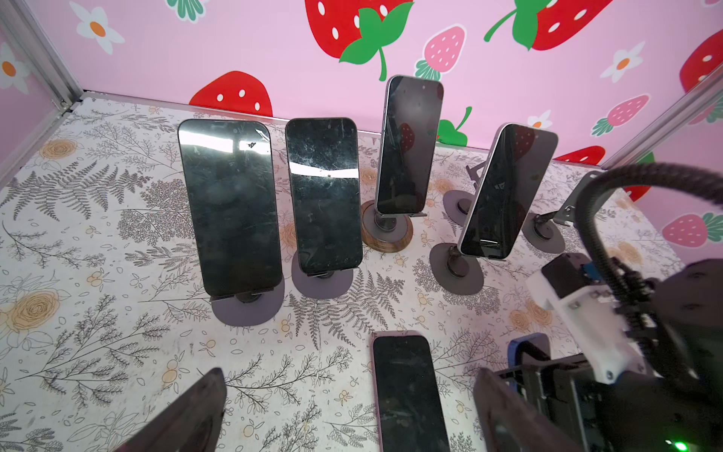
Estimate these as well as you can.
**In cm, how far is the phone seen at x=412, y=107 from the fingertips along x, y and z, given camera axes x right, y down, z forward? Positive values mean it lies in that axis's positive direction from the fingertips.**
(7.1, -18.9, 19.5)

